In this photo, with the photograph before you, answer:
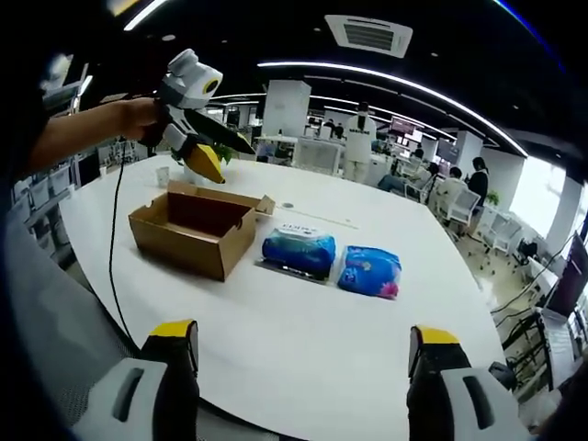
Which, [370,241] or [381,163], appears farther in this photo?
[381,163]

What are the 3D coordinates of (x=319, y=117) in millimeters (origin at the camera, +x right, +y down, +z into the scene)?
(531, -3849, 5442)

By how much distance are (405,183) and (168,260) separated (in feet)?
10.05

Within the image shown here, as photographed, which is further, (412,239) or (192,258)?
(412,239)

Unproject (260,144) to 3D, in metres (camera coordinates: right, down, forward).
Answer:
(-1.041, -2.245, 4.331)

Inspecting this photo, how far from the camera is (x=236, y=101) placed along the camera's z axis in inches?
187.89

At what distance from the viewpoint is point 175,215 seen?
1.543 feet

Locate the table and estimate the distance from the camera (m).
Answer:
(303,350), 0.251 m

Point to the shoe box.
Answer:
[196,231]

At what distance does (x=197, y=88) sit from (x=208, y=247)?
24.8cm

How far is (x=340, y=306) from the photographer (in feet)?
1.09

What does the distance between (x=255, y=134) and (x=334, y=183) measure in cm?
506.7

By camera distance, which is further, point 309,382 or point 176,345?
point 309,382

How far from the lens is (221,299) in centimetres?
30.6

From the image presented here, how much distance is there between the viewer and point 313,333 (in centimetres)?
27.8

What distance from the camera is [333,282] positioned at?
386mm

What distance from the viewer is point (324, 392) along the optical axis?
195 millimetres

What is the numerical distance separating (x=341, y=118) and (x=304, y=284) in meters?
6.44

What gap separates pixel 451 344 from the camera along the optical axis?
7.0cm
